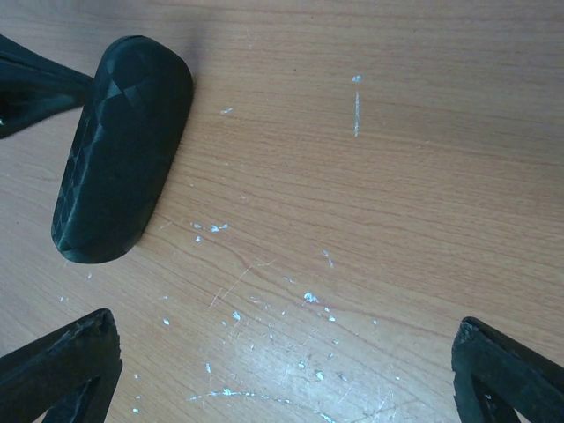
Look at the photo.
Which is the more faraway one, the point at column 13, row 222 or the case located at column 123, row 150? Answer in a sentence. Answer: Checking the point at column 13, row 222 against the case located at column 123, row 150, the farther from the camera turns out to be the point at column 13, row 222.
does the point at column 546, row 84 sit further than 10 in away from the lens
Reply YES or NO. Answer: NO
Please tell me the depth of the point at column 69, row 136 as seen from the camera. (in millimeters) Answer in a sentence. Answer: The camera sees the point at column 69, row 136 at a depth of 332 mm.
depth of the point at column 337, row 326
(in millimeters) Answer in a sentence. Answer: Relative to the camera, the point at column 337, row 326 sits at a depth of 190 mm.
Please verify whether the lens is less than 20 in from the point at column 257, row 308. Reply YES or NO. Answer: YES
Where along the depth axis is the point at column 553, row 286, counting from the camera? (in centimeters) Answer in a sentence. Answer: The point at column 553, row 286 lies at roughly 14.2 cm from the camera.
